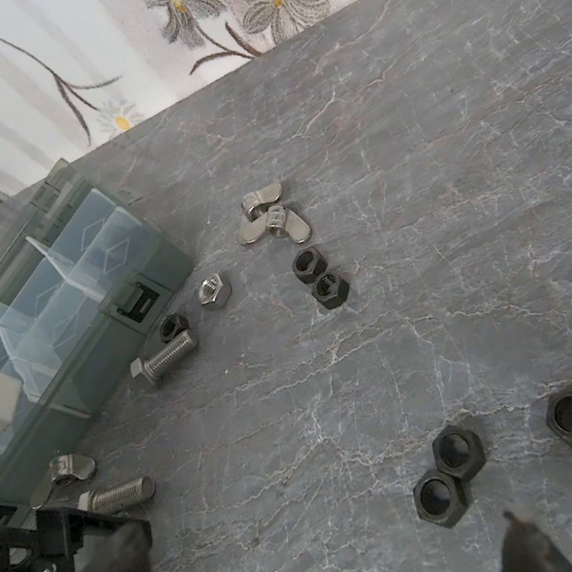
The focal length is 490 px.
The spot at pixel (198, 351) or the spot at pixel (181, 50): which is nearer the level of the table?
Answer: The spot at pixel (198, 351).
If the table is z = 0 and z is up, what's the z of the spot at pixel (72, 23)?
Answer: 11.3 centimeters.
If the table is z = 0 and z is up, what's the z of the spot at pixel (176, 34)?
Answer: 4.5 centimeters.
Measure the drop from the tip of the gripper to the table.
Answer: 15.3 centimeters.
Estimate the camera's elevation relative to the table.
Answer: 24.3 centimeters.
